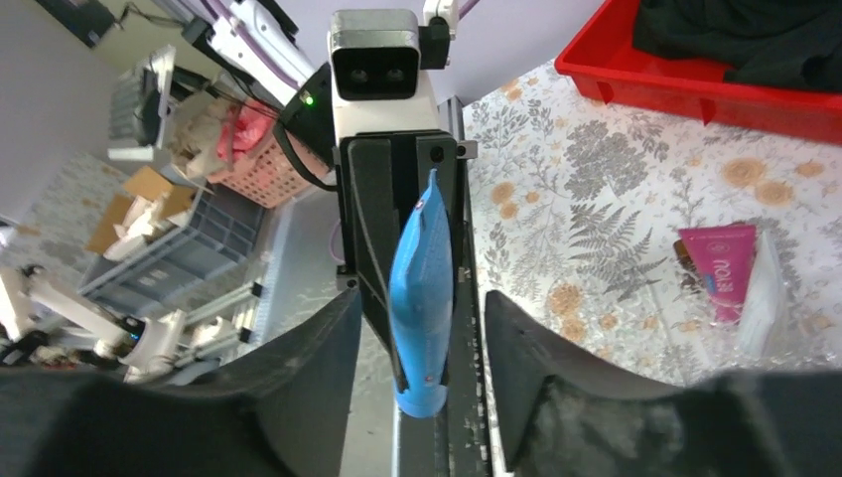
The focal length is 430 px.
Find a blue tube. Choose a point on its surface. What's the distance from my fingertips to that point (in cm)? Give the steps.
Where the fingertips would meet: at (422, 296), depth ≈ 14.9 cm
Blue tube: at (422, 267), depth ≈ 14.1 cm
Ahead = object depth − fingertip depth = 14.1 − 14.9 = -0.8 cm
Right of the fingertips ≈ 0.0 cm
Down from the fingertips ≈ -1.0 cm
Total distance = √(ahead² + right² + down²) = √((-0.8)² + 0.0² + (-1.0)²) = 1.3 cm
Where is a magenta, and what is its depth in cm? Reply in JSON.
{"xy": [720, 245], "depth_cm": 30.7}
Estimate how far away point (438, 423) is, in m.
0.525
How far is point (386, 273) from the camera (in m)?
0.209
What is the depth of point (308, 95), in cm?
28.5
